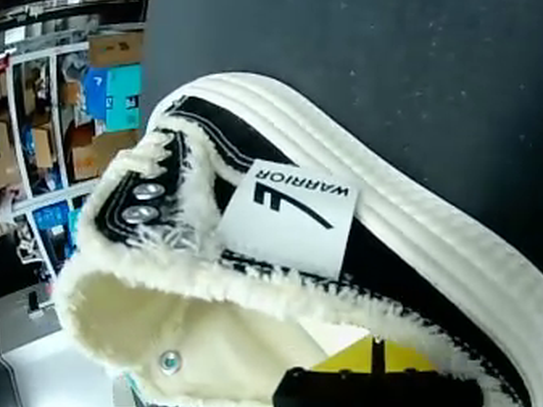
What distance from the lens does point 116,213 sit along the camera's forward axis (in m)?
0.10

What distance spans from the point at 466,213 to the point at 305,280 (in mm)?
62

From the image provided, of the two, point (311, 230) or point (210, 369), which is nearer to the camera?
point (311, 230)

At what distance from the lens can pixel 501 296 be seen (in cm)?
6.7

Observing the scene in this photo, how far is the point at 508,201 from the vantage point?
0.09 m

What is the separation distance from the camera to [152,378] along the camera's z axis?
0.12 meters

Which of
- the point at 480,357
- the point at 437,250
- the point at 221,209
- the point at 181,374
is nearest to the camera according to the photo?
the point at 480,357

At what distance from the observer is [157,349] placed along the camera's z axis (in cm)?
12.5

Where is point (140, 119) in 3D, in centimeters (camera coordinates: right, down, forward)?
(-21.3, -12.7, 49.8)

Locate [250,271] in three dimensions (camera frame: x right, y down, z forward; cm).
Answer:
(-0.5, 1.6, 8.0)

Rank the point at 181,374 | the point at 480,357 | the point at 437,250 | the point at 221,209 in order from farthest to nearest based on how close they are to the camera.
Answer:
1. the point at 181,374
2. the point at 221,209
3. the point at 437,250
4. the point at 480,357

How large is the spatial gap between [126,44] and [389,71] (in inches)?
63.51

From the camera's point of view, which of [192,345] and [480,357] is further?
[192,345]

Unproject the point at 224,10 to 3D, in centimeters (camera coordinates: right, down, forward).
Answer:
(-4.1, -13.2, 20.9)

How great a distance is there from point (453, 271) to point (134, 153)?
0.416 feet

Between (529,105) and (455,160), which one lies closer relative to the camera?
(529,105)

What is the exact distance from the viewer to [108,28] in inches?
84.41

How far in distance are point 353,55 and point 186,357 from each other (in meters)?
0.14

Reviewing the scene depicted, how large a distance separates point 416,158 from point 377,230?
0.120 ft

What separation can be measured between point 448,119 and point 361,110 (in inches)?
1.54

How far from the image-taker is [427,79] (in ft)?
0.33

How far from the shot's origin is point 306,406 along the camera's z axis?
6.7cm

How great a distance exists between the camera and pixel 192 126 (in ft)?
0.48
